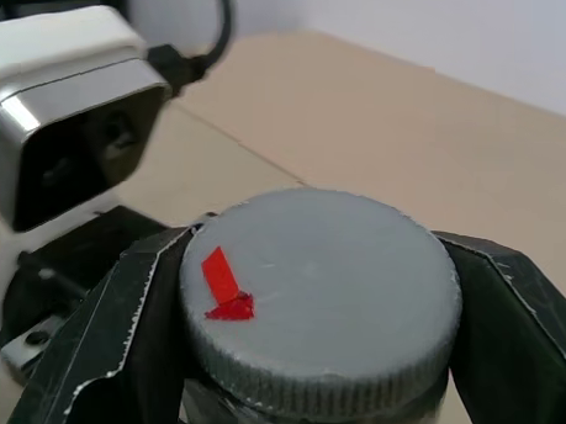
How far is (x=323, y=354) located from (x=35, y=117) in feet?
0.25

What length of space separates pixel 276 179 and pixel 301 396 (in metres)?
0.39

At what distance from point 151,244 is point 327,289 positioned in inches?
1.26

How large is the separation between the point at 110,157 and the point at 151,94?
0.02 metres

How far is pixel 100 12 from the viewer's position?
0.385 feet

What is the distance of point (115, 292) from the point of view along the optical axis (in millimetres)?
70

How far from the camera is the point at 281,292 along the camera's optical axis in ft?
0.26

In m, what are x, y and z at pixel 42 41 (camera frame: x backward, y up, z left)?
(-0.105, 0.038, 0.053)

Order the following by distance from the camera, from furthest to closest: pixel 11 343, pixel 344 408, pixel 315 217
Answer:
pixel 11 343 → pixel 315 217 → pixel 344 408

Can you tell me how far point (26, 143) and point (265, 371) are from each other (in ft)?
0.23

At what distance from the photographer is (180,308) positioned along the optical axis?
0.259 ft

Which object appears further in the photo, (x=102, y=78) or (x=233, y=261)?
(x=102, y=78)

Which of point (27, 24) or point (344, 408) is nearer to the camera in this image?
point (344, 408)

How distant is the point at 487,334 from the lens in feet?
0.24

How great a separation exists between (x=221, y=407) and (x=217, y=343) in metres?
0.01

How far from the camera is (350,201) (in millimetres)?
99

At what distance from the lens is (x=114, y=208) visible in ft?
0.53

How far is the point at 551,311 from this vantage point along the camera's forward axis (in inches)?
2.58

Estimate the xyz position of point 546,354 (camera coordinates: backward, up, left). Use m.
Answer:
(-0.062, -0.018, -0.033)

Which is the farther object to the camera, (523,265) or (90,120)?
(90,120)

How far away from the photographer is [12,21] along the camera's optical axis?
105mm

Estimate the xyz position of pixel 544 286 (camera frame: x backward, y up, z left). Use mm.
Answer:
(-70, -11, -37)

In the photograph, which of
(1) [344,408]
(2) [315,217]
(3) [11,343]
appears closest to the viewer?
(1) [344,408]
